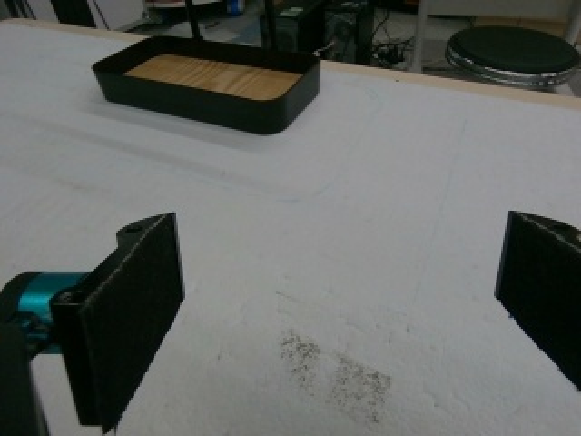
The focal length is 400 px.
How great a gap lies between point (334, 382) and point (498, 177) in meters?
0.184

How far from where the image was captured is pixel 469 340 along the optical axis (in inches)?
7.06

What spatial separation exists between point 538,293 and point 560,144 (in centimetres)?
25.8

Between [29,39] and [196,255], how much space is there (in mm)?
494

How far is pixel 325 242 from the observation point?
0.229m

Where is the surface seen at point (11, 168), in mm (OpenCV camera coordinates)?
(-211, -38, 300)

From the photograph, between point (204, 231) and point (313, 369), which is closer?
point (313, 369)

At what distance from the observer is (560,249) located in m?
0.079

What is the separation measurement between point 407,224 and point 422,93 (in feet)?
0.580

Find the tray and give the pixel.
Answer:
(206, 82)

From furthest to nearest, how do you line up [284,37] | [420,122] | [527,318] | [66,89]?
[284,37] > [66,89] > [420,122] > [527,318]

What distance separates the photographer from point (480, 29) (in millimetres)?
1092

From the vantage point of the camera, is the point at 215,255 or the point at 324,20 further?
the point at 324,20

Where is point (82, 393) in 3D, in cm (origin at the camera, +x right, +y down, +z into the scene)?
(-3.5, 2.9, 6.6)

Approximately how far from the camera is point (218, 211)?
252 mm

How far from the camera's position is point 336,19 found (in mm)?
1623

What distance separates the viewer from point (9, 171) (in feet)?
0.971

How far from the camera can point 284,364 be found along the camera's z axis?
176mm
